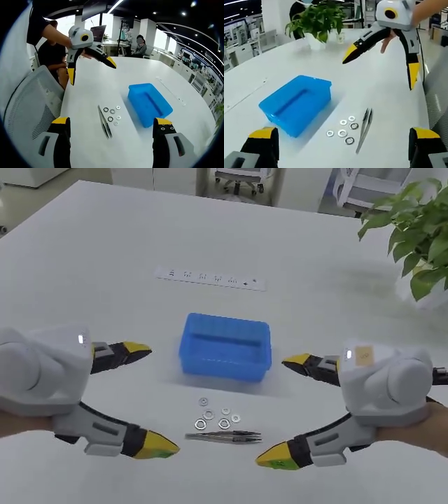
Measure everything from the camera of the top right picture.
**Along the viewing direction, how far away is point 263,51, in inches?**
86.8 in

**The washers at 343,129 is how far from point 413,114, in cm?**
17.5 cm

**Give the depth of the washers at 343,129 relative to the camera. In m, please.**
0.245 m

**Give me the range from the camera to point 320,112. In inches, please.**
11.6 in

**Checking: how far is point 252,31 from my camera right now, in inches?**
102.9 in

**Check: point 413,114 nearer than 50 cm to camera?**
yes

